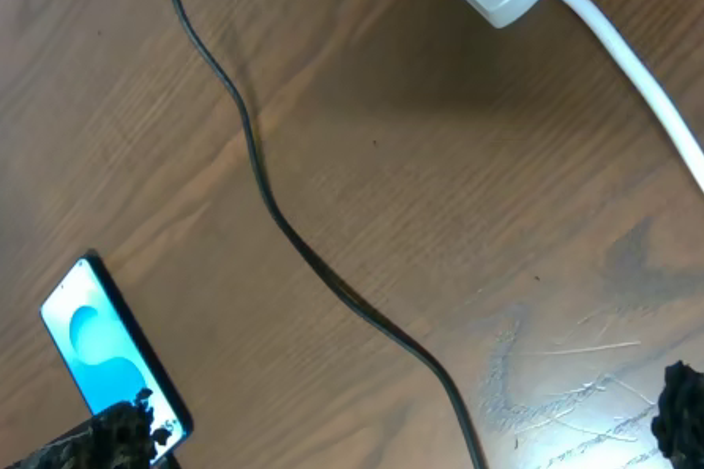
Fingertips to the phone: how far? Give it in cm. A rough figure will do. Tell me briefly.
Close to 35 centimetres.
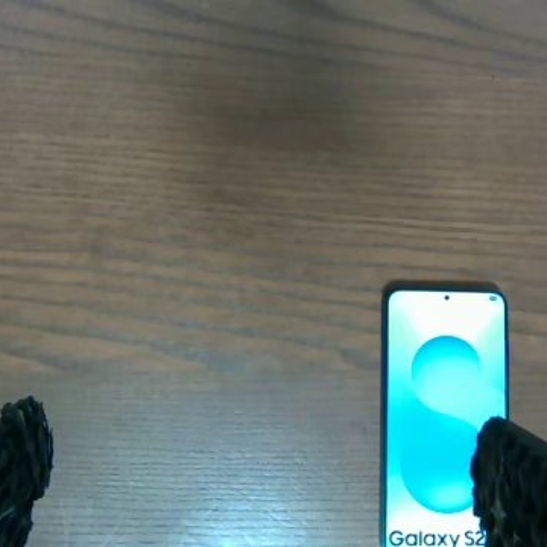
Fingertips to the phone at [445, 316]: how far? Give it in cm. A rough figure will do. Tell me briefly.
Close to 22 centimetres.
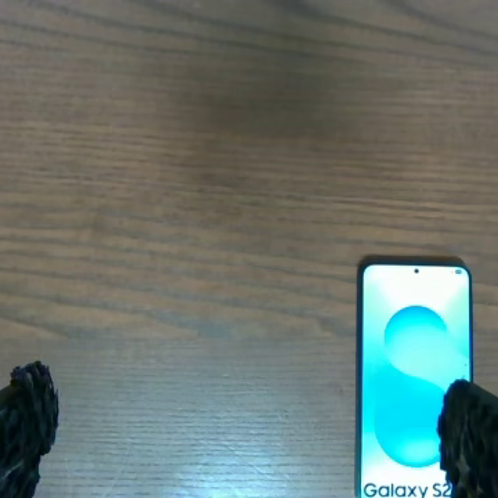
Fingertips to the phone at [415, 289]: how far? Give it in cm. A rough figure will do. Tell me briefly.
Close to 22 centimetres.
